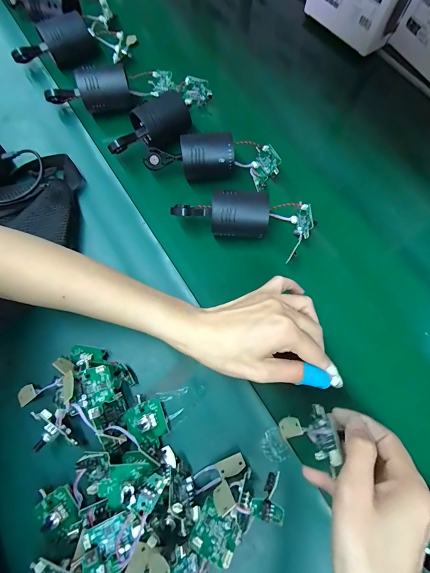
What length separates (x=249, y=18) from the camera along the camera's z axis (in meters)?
0.656

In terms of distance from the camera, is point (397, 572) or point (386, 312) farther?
point (386, 312)

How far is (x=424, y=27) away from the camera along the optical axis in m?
0.413

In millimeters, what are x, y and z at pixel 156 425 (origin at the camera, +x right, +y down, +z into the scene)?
(-55, 132, 288)

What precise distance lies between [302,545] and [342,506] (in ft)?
0.406

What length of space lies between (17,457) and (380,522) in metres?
0.317

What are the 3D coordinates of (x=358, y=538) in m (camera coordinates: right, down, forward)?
(0.084, 0.147, 0.175)

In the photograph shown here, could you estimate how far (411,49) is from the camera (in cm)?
44.6

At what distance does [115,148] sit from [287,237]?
0.833 feet

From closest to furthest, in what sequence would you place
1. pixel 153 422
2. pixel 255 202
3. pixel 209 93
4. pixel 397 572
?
pixel 397 572 < pixel 153 422 < pixel 255 202 < pixel 209 93

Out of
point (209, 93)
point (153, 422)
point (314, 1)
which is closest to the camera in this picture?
point (153, 422)

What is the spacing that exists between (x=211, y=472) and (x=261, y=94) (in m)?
0.836

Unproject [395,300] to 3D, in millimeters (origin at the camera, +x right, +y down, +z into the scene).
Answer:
(443, 33, 691)

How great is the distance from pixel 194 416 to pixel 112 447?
0.262 feet

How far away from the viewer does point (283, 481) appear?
286 millimetres

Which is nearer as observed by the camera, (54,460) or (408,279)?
(54,460)

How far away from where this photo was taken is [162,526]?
0.259m

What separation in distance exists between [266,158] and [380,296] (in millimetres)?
528

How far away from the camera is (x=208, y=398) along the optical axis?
30.6 cm

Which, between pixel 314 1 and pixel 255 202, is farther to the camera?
pixel 314 1

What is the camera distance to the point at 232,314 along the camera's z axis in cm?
24.3

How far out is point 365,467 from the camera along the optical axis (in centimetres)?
19.3

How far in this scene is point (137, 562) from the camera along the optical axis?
0.246m
